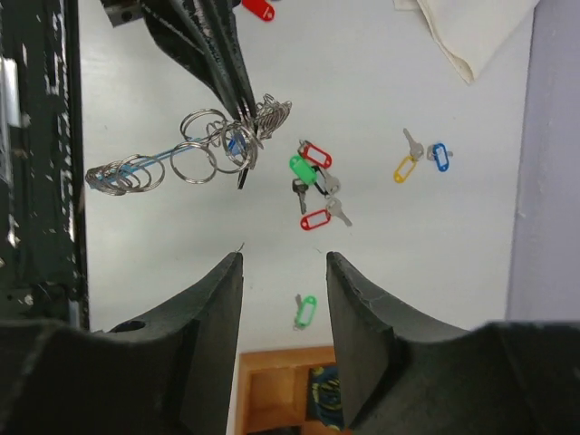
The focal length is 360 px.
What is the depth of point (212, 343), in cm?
8.1
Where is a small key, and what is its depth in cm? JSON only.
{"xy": [333, 206], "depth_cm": 52.8}
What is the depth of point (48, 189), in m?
0.409
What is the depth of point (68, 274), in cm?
42.5
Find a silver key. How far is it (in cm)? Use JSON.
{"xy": [418, 149], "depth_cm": 56.6}
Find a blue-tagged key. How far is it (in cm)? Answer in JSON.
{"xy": [439, 151], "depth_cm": 57.4}
